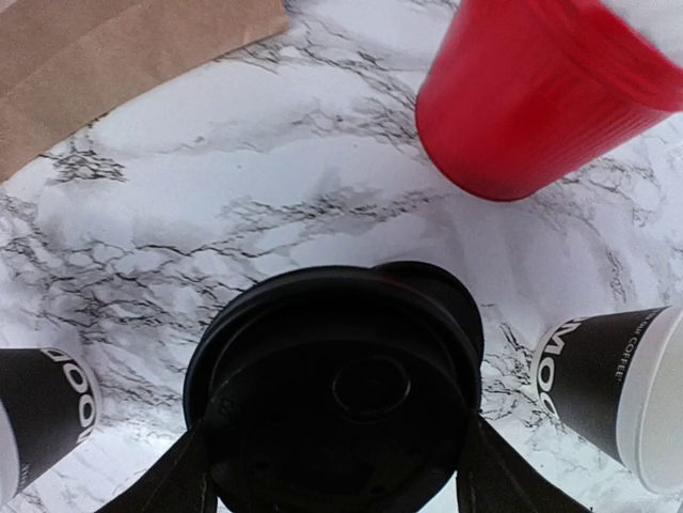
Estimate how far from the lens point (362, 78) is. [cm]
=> ~22.1cm
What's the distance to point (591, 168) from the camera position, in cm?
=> ~22.1cm
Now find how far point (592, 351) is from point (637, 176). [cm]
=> ~18.0cm
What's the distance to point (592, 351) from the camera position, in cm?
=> ~14.4cm
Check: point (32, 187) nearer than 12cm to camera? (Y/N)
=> N
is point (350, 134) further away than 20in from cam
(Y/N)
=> N
